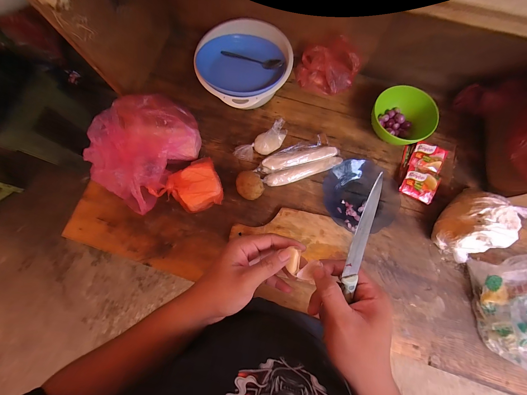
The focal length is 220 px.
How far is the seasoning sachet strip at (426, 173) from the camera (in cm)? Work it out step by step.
Opposite edges: (432, 144), (415, 199)
Physical size ≈ 14.7 cm
Size in pixels = √((432 - 415)² + (199 - 144)²) = 58 px
Distance from the camera = focal length × physical size / size in pixels = 220 × 14.7 / 58 = 55.8 cm
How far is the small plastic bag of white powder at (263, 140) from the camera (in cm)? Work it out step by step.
Opposite edges: (234, 155), (284, 121)
Physical size ≈ 15.9 cm
Size in pixels = √((284 - 234)² + (155 - 121)²) = 60 px
Distance from the camera = focal length × physical size / size in pixels = 220 × 15.9 / 60 = 58.3 cm
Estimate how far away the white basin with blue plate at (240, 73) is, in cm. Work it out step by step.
Opposite edges: (193, 62), (293, 62)
Physical size ≈ 26.7 cm
Size in pixels = 293 - 193 = 100 px
Distance from the camera = focal length × physical size / size in pixels = 220 × 26.7 / 100 = 58.7 cm
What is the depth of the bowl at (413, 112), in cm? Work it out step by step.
Opposite edges: (371, 115), (439, 115)
Physical size ≈ 17.9 cm
Size in pixels = 439 - 371 = 68 px
Distance from the camera = focal length × physical size / size in pixels = 220 × 17.9 / 68 = 57.9 cm
